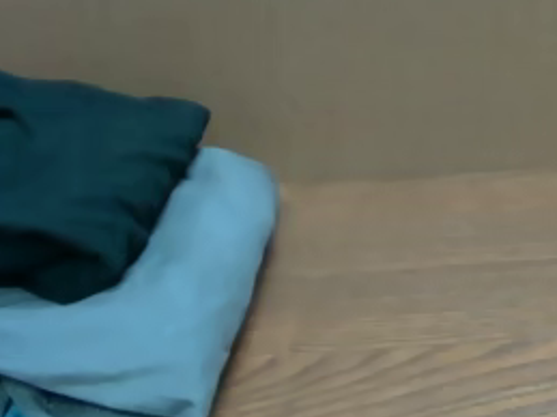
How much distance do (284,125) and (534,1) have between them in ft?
0.744

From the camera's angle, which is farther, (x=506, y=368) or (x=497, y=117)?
(x=497, y=117)

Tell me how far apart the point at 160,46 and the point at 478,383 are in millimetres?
369

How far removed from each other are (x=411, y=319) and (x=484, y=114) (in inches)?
9.44

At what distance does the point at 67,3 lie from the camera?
57.7 centimetres

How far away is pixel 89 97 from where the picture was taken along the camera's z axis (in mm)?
518

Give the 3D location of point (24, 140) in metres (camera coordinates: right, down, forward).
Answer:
(-0.142, -0.038, 0.454)

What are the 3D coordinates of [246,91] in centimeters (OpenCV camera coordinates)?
(-2.2, -9.4, 59.4)

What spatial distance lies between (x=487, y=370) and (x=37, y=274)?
0.228 metres

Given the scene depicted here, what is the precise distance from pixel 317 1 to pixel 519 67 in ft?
0.560

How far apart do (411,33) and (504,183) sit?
0.147 m

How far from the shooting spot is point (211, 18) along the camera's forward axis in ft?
1.868

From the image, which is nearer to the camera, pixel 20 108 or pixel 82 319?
pixel 82 319

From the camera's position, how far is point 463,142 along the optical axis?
0.596 meters

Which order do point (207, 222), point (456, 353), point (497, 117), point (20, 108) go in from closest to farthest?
point (456, 353) → point (207, 222) → point (20, 108) → point (497, 117)

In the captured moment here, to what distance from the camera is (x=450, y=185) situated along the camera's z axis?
58.7 cm

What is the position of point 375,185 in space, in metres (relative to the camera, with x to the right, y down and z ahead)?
(0.084, -0.020, 0.604)

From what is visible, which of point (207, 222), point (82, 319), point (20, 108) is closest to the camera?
point (82, 319)

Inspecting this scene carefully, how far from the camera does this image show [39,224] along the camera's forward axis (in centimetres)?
35.0

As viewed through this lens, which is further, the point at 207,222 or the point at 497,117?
the point at 497,117

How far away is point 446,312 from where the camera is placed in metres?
0.419

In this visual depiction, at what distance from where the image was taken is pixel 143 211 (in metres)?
0.405

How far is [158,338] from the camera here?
0.336 meters
